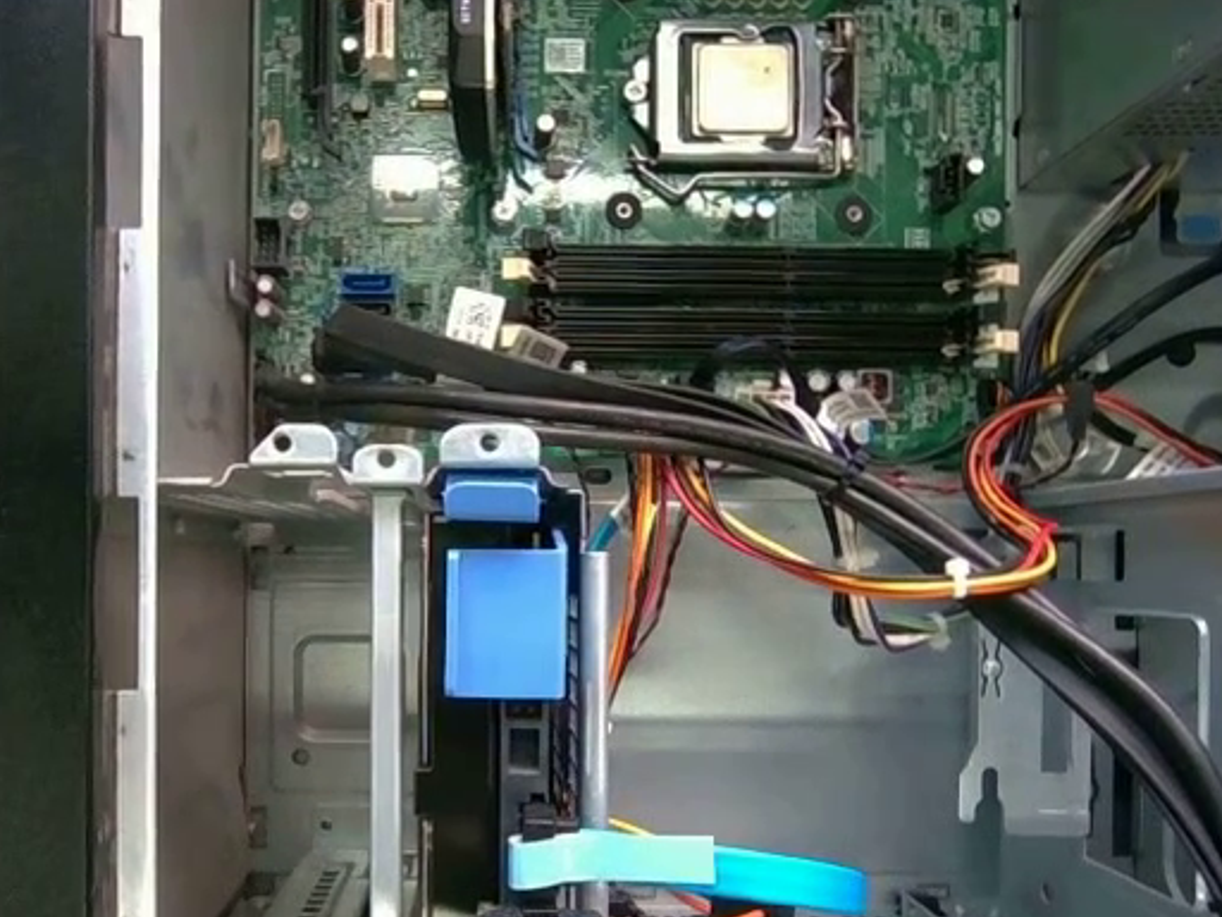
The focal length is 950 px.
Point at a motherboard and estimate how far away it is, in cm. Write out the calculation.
Position in the image: (731, 192)
Edges: (256, 222), (1003, 222)
Size in the image = 1003 - 256 = 747 px
Physical size ≈ 24.1 cm
Depth = focal length * physical size / size in the image = 950 * 24.1 / 747 = 30.6 cm
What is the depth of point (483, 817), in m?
0.170
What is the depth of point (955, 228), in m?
0.305
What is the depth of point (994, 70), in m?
0.306
